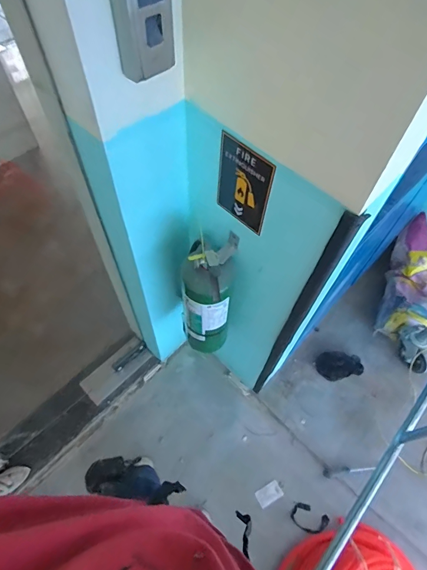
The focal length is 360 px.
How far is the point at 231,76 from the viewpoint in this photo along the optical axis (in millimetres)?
548

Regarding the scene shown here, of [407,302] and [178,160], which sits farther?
[407,302]

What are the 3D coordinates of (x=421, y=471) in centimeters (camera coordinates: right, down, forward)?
(77.4, 69.1, 132.3)

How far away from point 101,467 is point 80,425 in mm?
747

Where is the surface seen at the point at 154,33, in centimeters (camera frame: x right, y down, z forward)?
(-8.0, -34.2, 48.2)

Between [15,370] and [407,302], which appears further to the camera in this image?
[15,370]

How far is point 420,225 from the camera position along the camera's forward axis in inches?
61.01

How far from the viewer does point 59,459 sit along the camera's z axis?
132.2 centimetres

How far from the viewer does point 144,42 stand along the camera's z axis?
0.481 m

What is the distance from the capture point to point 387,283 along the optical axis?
161.6 cm

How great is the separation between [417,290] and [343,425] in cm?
68.5

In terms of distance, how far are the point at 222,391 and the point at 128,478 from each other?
778 mm

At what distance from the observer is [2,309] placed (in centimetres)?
170.0

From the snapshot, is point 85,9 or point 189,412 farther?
point 189,412

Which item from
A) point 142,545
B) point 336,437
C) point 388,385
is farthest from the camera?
point 388,385

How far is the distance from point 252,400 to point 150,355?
1.496 ft

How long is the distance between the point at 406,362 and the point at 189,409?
91.0 cm

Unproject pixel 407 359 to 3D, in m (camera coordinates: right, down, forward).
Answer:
(0.799, 0.304, 1.453)

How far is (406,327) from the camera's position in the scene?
1.472 meters

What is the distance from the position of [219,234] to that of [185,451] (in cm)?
86.6

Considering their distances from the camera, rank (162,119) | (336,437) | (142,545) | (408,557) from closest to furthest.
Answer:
(142,545) < (162,119) < (408,557) < (336,437)

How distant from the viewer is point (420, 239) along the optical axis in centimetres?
156.1

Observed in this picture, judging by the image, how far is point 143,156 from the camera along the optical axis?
703mm
